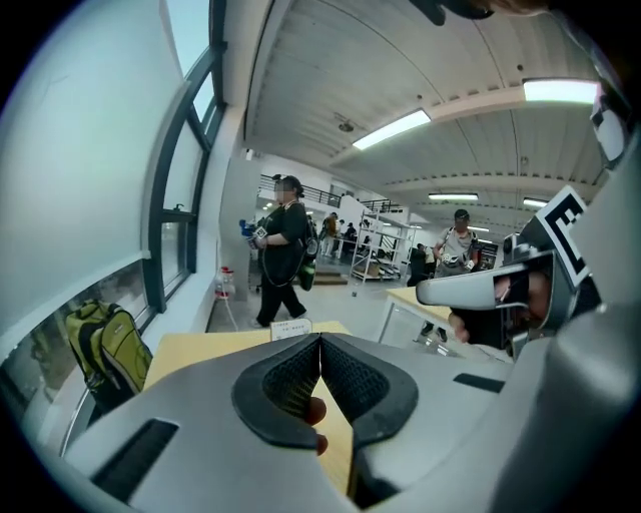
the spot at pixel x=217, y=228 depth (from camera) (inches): 61.2
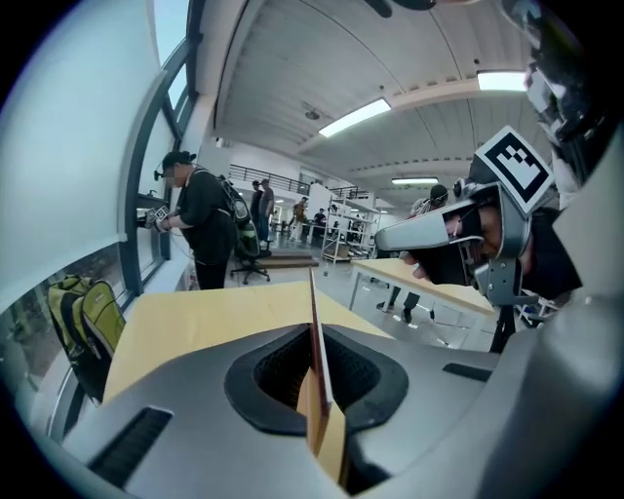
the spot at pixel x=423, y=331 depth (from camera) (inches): 57.7
